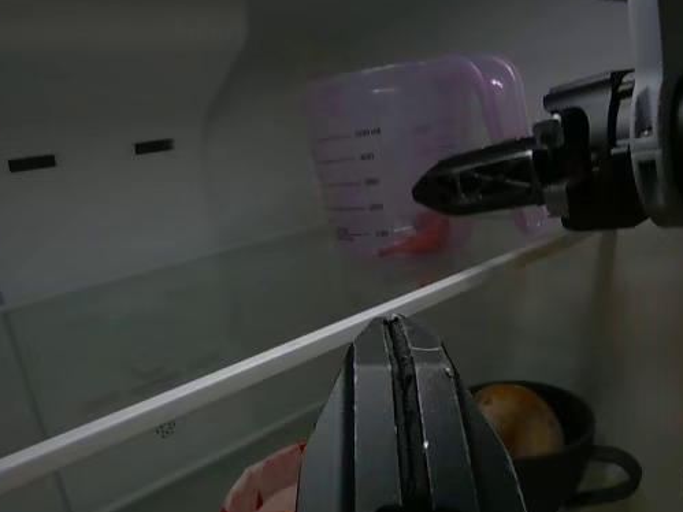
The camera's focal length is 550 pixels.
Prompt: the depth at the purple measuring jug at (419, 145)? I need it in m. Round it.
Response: It's about 0.29 m away.

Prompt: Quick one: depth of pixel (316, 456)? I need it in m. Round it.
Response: Close to 0.08 m.

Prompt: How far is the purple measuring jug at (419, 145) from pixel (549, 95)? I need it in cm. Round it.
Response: Estimated: 8 cm.

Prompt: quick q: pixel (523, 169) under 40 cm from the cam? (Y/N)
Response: Y

